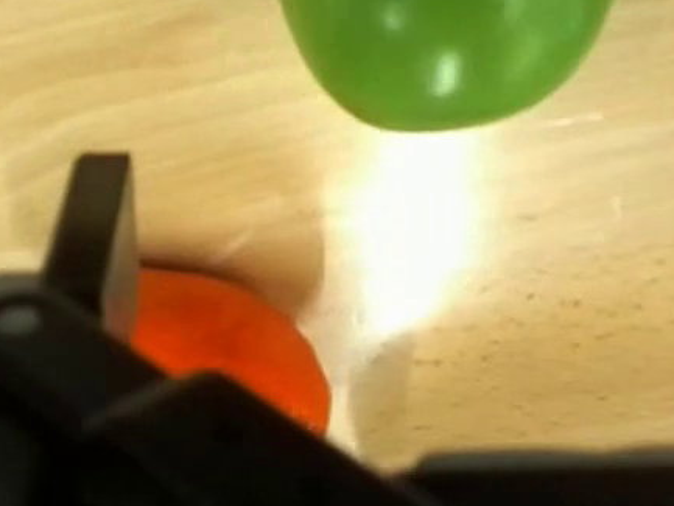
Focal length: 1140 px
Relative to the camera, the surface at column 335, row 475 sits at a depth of 86 mm.
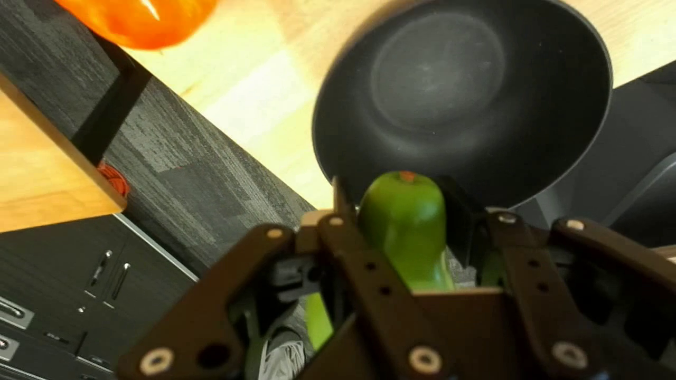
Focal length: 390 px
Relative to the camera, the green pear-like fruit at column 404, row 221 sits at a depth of 139 mm.
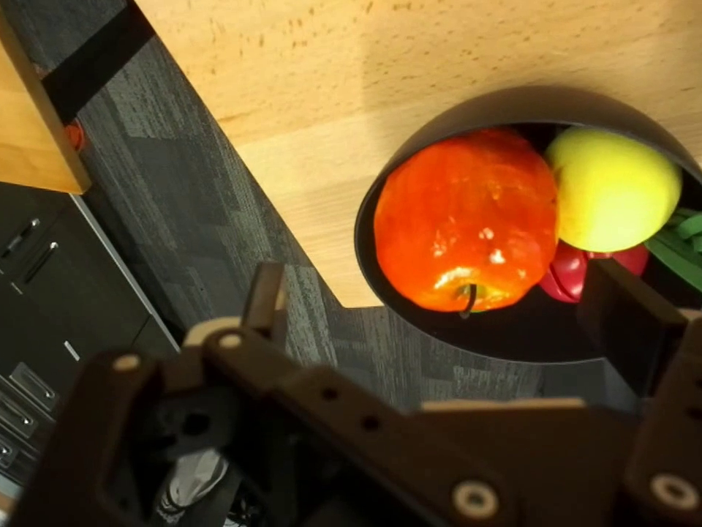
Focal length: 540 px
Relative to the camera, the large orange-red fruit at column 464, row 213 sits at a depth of 199 mm.
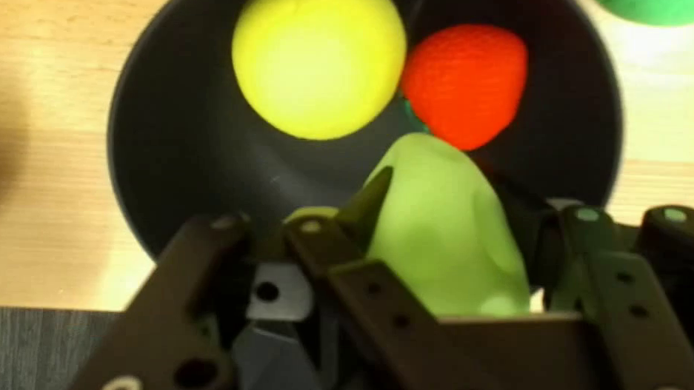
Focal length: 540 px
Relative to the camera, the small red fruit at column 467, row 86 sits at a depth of 189 mm.
